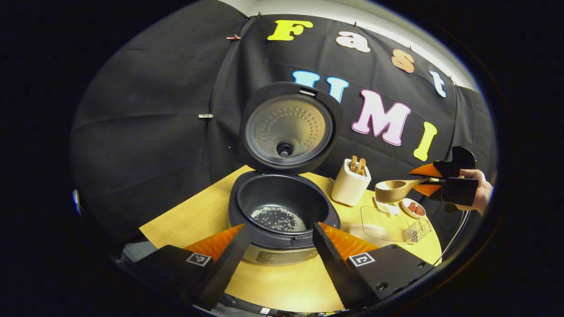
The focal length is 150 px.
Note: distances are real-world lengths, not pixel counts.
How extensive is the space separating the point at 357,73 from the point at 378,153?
0.524m

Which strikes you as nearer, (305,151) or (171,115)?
(305,151)

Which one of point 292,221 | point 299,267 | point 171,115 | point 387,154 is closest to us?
point 299,267

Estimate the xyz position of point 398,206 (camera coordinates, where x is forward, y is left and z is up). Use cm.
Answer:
(53.2, -61.8, -28.8)

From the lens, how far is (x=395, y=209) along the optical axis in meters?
0.510

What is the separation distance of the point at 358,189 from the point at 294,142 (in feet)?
1.135

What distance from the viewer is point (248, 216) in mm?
216

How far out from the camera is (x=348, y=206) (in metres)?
0.520

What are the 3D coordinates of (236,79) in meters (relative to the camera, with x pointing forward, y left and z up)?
(0.773, 0.300, 0.593)

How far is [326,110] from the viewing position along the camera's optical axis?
27.1 centimetres

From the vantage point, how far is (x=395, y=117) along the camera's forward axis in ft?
1.877

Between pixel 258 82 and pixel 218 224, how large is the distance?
841 millimetres

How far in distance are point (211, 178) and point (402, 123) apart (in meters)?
1.292

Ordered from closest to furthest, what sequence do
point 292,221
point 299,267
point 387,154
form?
point 299,267 < point 292,221 < point 387,154

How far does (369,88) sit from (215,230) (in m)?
0.960

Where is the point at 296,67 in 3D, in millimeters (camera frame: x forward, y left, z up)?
(671, -82, 604)

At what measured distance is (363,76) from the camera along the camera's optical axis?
0.575 m

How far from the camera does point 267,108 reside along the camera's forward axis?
0.272 metres

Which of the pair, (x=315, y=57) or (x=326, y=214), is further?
(x=315, y=57)

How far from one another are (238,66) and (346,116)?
2.538 ft

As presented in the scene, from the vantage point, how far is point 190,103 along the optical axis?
637mm

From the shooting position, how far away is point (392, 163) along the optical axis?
64.9cm

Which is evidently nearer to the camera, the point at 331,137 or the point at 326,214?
the point at 326,214
